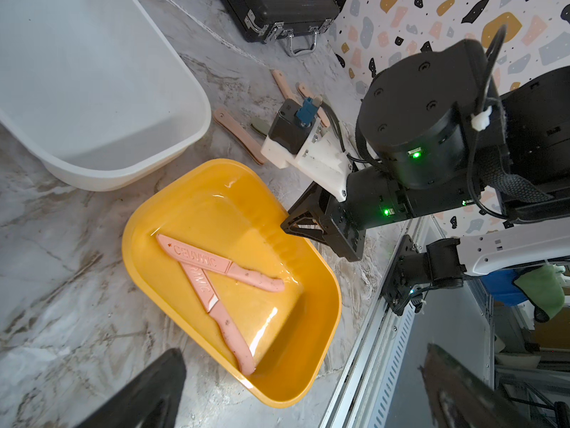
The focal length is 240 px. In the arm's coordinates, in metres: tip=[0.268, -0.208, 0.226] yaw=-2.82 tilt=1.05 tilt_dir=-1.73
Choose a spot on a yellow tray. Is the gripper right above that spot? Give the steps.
Yellow tray: at (218, 210)
Going straight down, the gripper lands at: (175, 343)
Gap right in the image ≈ 0.021 m
Gap up in the image ≈ 0.145 m
Image right, in the arm's axes = (cos(yaw), sin(yaw)) = (cos(-2.82), sin(-2.82)) = (-0.949, -0.316)
Image up, in the arm's axes = (-sin(yaw), cos(yaw)) = (0.316, -0.949)
Move = gap right × image right + gap up × image up = 0.021 × (-0.949, -0.316) + 0.145 × (0.316, -0.949) = (0.026, -0.144) m
Target = tip + move = (0.268, -0.208) + (0.026, -0.144) = (0.294, -0.352) m
Length of the move = √(0.026² + (-0.144)²) = 0.146 m
Lined up (within 0.02 m)? 0.146 ≥ 0.02, so no
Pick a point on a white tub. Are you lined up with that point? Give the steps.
White tub: at (76, 70)
Going straight down, the gripper lands at: (175, 343)
Gap right in the image ≈ -0.145 m
Gap up in the image ≈ 0.246 m
Image right, in the arm's axes = (cos(yaw), sin(yaw)) = (cos(-2.82), sin(-2.82)) = (-0.949, -0.316)
Image up, in the arm's axes = (-sin(yaw), cos(yaw)) = (0.316, -0.949)
Move = gap right × image right + gap up × image up = -0.145 × (-0.949, -0.316) + 0.246 × (0.316, -0.949) = (0.215, -0.188) m
Target = tip + move = (0.268, -0.208) + (0.215, -0.188) = (0.483, -0.396) m
Length of the move = √(0.215² + (-0.188)²) = 0.286 m
Lined up (within 0.02 m)? 0.286 ≥ 0.02, so no
